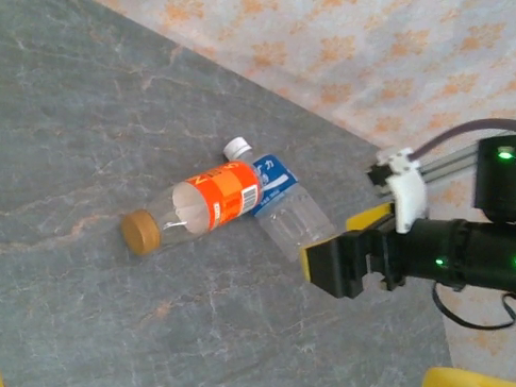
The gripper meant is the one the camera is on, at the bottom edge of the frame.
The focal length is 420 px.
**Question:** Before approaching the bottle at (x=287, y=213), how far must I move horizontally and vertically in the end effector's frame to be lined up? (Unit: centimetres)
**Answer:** Right 8.7 cm, down 11.7 cm.

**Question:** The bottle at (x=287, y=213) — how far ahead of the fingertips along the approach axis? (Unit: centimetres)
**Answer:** 36.9 cm.

